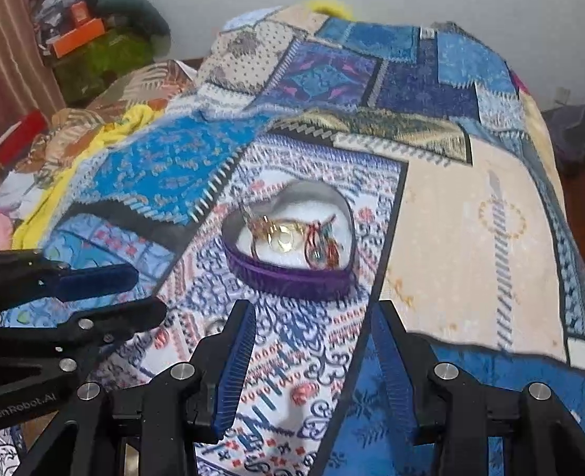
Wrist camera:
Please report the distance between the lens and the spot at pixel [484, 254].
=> About 245 mm.
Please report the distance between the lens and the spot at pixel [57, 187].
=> About 487 mm.
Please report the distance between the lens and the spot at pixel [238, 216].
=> About 244 mm.
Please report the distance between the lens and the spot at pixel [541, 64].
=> About 1034 mm.
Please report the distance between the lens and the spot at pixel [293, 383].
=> About 184 mm.
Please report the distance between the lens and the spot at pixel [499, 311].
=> About 206 mm.
